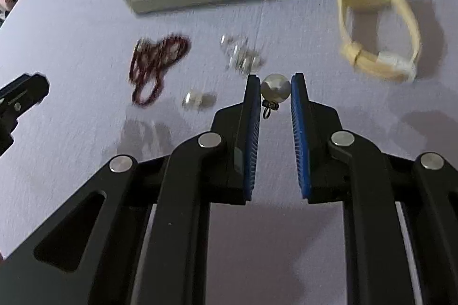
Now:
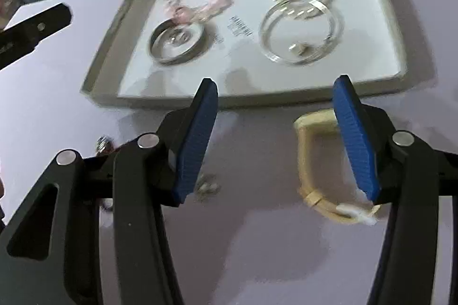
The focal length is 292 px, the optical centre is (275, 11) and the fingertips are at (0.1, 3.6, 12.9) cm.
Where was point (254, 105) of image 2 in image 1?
out of view
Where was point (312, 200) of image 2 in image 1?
[352, 53]
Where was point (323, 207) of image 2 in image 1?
[363, 61]
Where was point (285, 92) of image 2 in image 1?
out of view
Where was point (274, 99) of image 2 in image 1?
out of view
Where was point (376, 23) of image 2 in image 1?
out of view
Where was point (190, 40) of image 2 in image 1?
out of view
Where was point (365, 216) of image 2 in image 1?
[406, 63]
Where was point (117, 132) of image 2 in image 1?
[156, 32]
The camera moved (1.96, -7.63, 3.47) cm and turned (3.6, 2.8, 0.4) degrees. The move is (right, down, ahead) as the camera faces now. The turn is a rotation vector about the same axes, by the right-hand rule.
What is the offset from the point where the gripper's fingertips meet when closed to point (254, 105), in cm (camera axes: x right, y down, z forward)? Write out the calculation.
Match in image 1: out of view, so can't triangulate
Depth ~ 21.8 cm
Right of the camera ~ -1.6 cm
Down from the camera ~ 7.3 cm
From the fingertips = (right, down, depth) - fingertips = (-1.6, 7.3, 21.8) - (0.1, 3.6, 12.9) = (-1.7, 3.7, 8.9) cm
Between the fingers? no
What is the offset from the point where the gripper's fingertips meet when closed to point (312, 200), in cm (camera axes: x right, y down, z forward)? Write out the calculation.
Match in image 1: (352, 53)
Lens distortion: too large to triangulate
Depth ~ 14.7 cm
Right of the camera ~ 2.2 cm
Down from the camera ~ 11.3 cm
From the fingertips = (right, down, depth) - fingertips = (2.2, 11.3, 14.7) - (0.1, 3.6, 12.9) = (2.1, 7.7, 1.8) cm
Between the fingers? no
